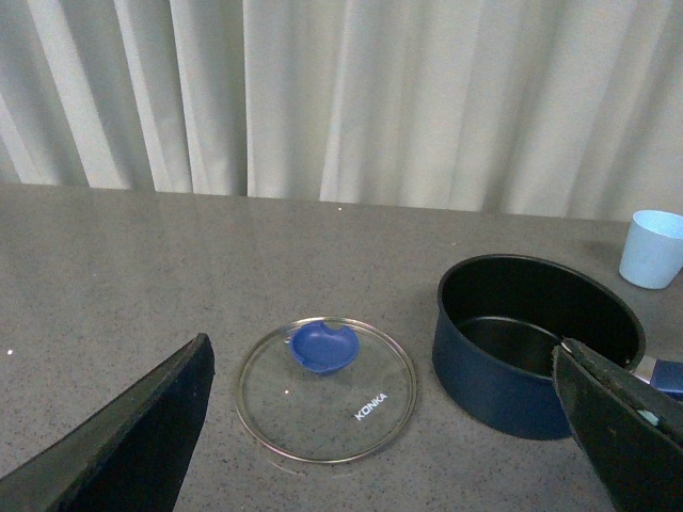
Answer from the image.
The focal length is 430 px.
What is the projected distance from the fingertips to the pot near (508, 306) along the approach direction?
That'd be 12.1 inches.

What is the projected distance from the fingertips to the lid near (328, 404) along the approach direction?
That'd be 7.4 inches.

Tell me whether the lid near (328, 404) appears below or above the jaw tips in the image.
In the image, the lid near (328, 404) is below the jaw tips.

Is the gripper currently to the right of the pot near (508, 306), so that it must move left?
no

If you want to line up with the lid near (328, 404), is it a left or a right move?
Going by the photo, left.

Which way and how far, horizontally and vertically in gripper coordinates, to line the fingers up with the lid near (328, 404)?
You'd move 0.8 inches left and 9.1 inches down.

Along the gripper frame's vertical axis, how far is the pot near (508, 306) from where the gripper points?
It's 8.2 inches down in the gripper's frame.

